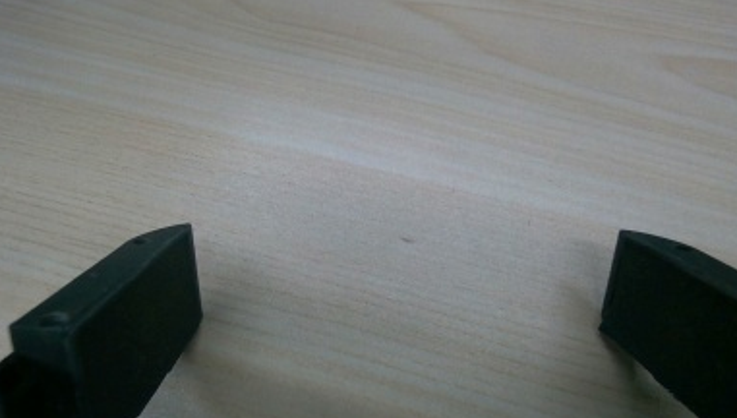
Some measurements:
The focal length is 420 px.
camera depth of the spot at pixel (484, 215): 9.5 cm
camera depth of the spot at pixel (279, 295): 8.5 cm
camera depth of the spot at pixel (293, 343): 8.1 cm
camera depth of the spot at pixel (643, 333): 6.9 cm
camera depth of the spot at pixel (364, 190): 9.7 cm
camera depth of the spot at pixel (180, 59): 11.5 cm
